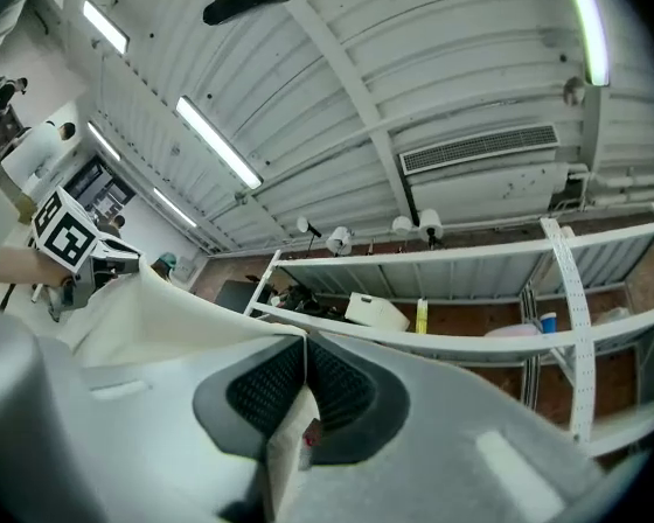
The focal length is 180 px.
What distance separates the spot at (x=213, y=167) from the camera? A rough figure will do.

1931 millimetres

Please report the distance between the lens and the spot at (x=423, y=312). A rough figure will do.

907 millimetres

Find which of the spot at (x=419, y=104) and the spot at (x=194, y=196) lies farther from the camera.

The spot at (x=194, y=196)

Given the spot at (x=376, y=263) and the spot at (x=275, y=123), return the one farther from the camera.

The spot at (x=275, y=123)

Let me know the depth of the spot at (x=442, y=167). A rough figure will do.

1088 millimetres

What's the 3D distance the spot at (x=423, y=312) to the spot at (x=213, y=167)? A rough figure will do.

2809 millimetres

